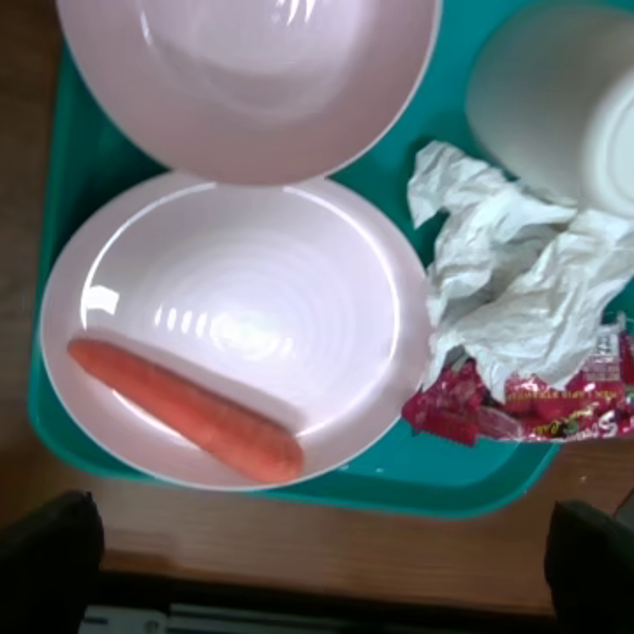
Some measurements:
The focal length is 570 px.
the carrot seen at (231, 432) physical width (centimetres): 2.6
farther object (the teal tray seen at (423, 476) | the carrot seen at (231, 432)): teal tray
